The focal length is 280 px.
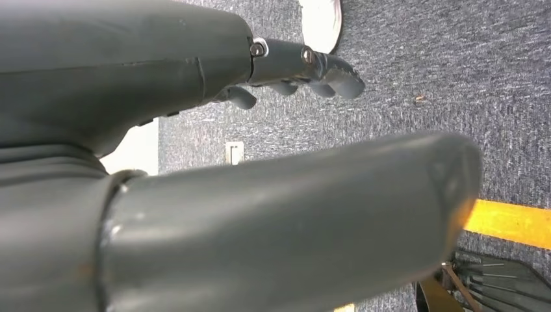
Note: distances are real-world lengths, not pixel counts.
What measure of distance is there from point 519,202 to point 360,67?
13.30 inches

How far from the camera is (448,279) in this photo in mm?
390

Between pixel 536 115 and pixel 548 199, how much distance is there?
0.11 metres

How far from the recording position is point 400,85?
495 millimetres

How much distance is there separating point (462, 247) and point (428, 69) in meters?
0.28

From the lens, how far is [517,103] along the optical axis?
1.243 feet

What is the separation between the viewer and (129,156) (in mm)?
1272

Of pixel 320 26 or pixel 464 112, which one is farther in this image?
pixel 320 26

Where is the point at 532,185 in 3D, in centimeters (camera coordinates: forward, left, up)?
(36.8, -33.9, -3.6)

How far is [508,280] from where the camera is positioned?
36.9cm

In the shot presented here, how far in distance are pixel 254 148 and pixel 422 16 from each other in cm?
50.7

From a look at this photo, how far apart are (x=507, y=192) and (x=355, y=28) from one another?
0.38 m

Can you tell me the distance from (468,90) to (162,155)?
1.21 m

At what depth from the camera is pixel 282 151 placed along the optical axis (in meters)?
0.73

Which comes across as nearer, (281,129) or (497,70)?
(497,70)

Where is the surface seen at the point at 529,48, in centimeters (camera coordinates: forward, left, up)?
(36.9, -33.6, 14.5)

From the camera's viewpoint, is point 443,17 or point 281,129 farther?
point 281,129

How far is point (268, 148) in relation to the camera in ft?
2.50

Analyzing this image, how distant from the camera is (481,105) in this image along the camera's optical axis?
1.340 ft

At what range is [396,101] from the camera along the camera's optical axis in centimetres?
50.1

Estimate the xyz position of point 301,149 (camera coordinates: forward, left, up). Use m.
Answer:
(0.677, -0.061, 0.021)
